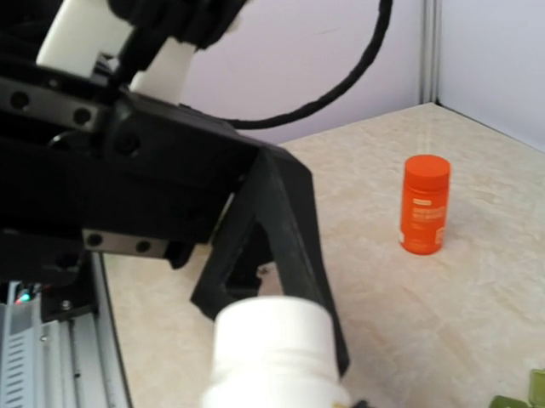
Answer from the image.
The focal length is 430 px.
- Give an estimate of the overall length of the orange-red bottle at (x=427, y=182).
- 4.5 inches
- how wide would u say the orange-red bottle at (x=427, y=182) is
- 2.0 inches
- How far is the white bottle at (x=275, y=361) from the orange-red bottle at (x=427, y=182)?
- 15.6 inches
